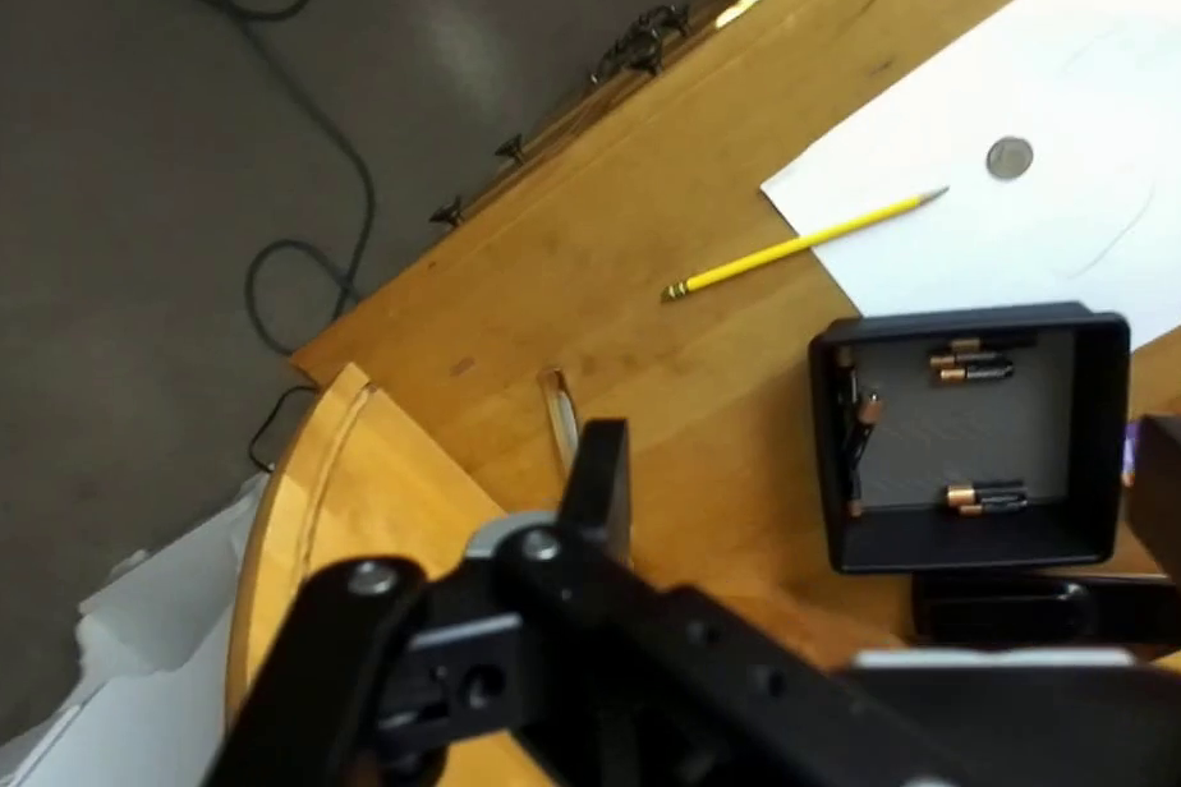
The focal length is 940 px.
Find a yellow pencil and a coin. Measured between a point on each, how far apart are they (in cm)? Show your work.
Yellow pencil: at (901, 207), depth: about 52.4 cm
Coin: at (1009, 159), depth: about 50.7 cm
Offset in the image plane: about 5.9 cm
Depth offset = 52.4 - 50.7 = 1.7 cm
Total distance = sqrt(offset in the image plane^2 + depth offset^2) = sqrt(5.9^2 + 1.7^2) = 6.1 cm
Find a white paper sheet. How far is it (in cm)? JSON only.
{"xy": [1168, 73], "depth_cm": 47.7}
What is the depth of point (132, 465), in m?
1.717
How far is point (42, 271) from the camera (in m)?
1.539
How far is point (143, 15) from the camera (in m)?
1.325
